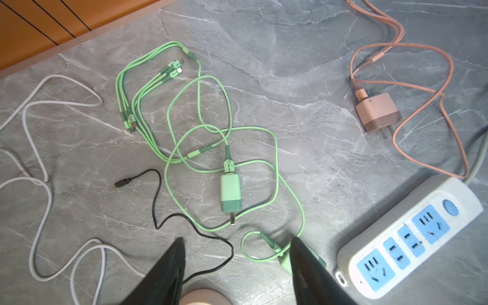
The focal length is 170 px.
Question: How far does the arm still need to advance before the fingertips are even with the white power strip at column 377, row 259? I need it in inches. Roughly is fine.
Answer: 3

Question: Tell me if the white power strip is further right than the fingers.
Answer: Yep

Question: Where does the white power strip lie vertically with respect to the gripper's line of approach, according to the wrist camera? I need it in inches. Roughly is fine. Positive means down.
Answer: 5

